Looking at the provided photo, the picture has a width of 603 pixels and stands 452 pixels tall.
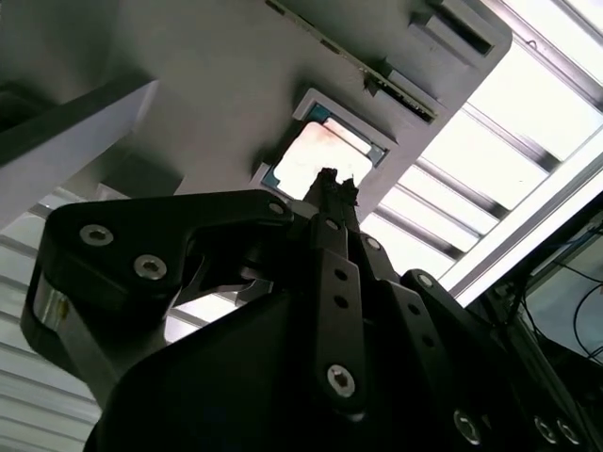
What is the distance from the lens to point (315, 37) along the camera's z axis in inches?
7.05

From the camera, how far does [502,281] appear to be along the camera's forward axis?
125.8 centimetres

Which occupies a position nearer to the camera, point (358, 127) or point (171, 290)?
point (171, 290)

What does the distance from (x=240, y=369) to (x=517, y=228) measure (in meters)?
0.239

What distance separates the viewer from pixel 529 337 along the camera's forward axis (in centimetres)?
107.0

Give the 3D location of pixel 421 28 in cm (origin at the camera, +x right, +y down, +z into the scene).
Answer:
(5.7, -9.1, 17.2)

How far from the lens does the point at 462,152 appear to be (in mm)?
219

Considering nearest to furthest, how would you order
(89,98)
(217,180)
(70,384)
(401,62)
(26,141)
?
(26,141) → (89,98) → (401,62) → (217,180) → (70,384)

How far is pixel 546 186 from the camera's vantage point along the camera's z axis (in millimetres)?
230

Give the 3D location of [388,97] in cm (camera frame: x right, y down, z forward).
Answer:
(4.1, -5.9, 17.3)

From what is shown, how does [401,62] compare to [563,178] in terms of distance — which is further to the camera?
[563,178]

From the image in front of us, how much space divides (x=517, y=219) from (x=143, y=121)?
0.238m

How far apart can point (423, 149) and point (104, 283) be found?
0.185 m

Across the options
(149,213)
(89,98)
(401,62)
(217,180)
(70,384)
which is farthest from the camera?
(70,384)

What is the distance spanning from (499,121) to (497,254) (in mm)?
97

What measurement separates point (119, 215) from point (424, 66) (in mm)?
165

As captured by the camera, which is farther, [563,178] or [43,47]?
[563,178]

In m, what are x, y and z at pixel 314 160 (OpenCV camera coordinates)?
(0.008, -0.034, 0.201)

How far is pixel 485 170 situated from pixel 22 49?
262 mm

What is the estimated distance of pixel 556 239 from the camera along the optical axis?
1.031m

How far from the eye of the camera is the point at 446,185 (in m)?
0.231

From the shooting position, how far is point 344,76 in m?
0.191

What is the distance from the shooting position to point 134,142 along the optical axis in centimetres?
21.2
